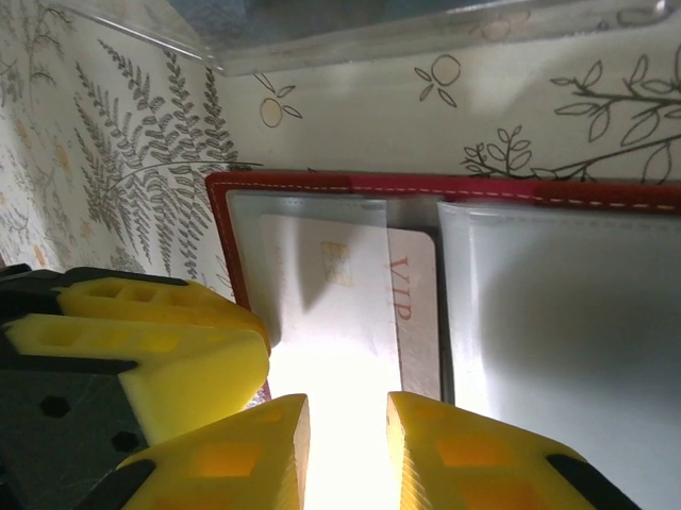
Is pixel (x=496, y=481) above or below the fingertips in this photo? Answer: below
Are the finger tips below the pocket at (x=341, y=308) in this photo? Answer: yes
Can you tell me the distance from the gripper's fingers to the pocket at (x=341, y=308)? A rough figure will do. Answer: 1 inch
